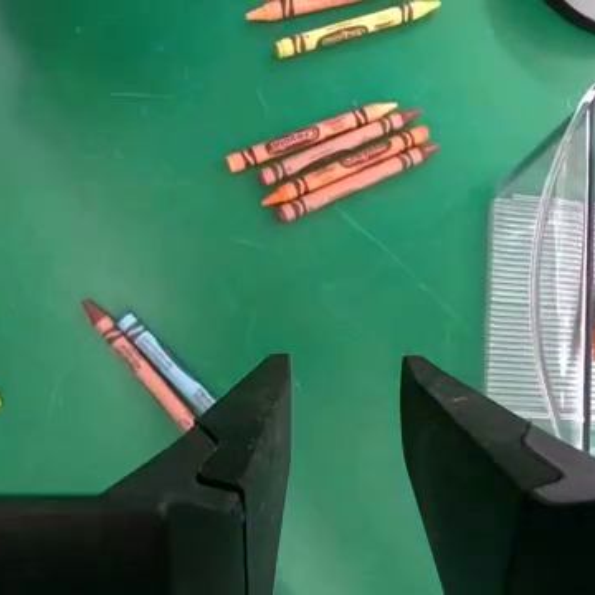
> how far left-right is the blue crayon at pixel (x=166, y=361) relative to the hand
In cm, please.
7.5 cm left
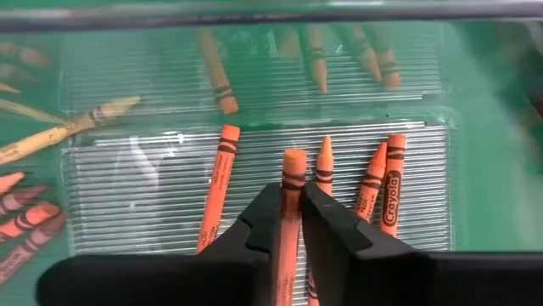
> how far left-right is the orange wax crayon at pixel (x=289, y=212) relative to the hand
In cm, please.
0.3 cm left
